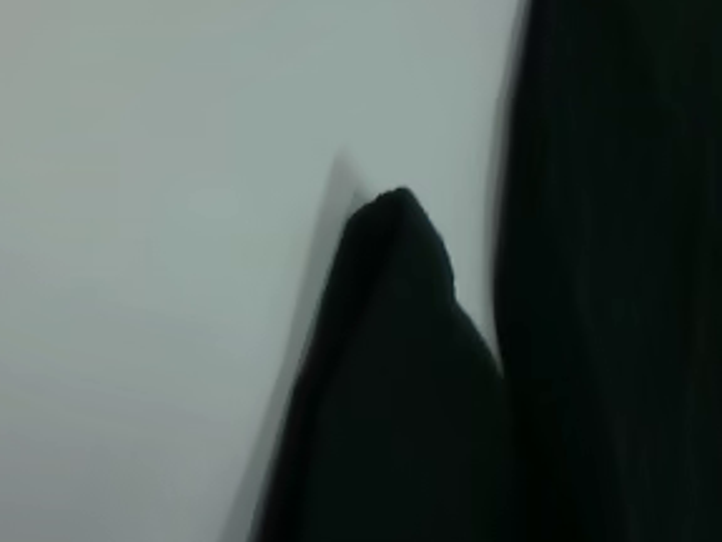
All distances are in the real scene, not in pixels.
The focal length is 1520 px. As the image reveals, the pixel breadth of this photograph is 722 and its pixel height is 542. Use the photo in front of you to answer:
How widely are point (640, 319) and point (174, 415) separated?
214 millimetres

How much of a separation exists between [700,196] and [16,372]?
1.076 feet

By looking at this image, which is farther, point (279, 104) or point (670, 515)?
point (670, 515)

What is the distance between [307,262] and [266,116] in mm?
24

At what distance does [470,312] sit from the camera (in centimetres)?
30.4

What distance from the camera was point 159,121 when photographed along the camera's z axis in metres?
0.210

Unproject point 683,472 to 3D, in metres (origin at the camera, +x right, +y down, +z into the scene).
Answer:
(0.079, 0.050, 0.390)

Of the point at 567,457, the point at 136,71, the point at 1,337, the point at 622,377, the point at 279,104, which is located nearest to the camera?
the point at 1,337

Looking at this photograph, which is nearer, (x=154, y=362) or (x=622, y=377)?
(x=154, y=362)

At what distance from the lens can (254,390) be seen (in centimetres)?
21.8

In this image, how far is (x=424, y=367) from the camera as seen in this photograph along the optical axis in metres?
0.267

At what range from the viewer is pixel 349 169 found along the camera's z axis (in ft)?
0.871

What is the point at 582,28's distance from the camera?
1.352ft

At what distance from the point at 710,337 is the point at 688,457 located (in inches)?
2.19

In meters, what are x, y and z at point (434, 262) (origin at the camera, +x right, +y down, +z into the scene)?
(0.013, -0.002, 0.271)

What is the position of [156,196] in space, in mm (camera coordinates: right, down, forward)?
(-28, -10, 205)

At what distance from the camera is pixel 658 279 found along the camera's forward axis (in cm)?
41.3

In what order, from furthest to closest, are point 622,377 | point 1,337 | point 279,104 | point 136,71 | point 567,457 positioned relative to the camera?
point 622,377
point 567,457
point 279,104
point 136,71
point 1,337

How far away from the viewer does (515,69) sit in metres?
0.365

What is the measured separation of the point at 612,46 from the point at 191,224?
0.242 meters

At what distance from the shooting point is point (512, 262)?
0.328 meters

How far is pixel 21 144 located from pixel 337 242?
8.3 centimetres

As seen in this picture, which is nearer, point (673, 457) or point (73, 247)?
point (73, 247)
